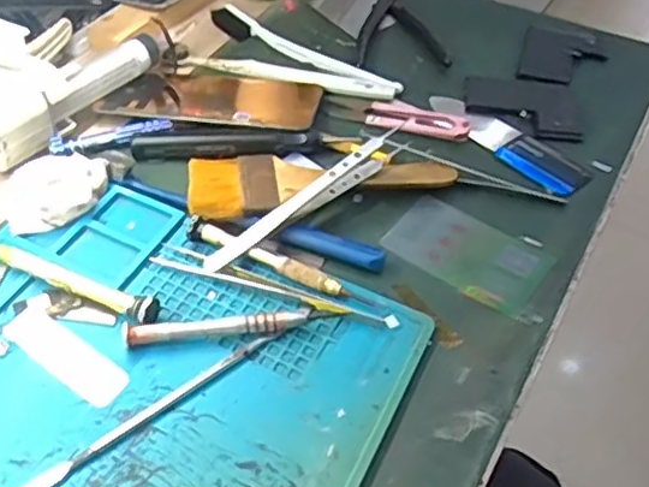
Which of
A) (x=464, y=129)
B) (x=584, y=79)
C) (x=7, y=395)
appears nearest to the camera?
(x=7, y=395)

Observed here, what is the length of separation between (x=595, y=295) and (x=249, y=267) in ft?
4.29

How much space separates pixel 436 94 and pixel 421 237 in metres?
0.14

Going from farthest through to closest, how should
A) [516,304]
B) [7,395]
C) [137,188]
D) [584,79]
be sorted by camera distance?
[584,79] → [137,188] → [516,304] → [7,395]

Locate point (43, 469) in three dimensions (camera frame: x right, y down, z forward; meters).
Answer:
(-0.127, 0.102, 0.314)

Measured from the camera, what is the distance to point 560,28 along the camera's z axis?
1.885 feet

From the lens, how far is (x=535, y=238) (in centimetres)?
42.7

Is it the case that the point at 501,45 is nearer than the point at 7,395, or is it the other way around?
the point at 7,395

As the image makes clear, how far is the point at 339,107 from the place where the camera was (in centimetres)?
50.8

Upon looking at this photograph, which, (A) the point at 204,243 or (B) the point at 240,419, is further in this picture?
(A) the point at 204,243

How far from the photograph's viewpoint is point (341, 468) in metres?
0.33

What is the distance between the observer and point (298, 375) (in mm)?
358

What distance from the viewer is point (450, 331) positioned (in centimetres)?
38.2

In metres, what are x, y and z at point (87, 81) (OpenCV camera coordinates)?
(-0.160, -0.109, 0.464)

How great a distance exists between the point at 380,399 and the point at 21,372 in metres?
0.18

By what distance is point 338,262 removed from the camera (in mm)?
407

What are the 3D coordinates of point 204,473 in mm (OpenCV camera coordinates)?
(-54, 103, 319)

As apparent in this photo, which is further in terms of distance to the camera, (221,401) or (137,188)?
(137,188)

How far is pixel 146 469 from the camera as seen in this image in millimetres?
318

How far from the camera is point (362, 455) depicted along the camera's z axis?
33.1 cm

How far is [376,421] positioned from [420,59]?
1.006 feet

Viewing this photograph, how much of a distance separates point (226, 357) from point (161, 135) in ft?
0.57

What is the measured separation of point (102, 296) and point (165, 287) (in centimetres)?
3.6
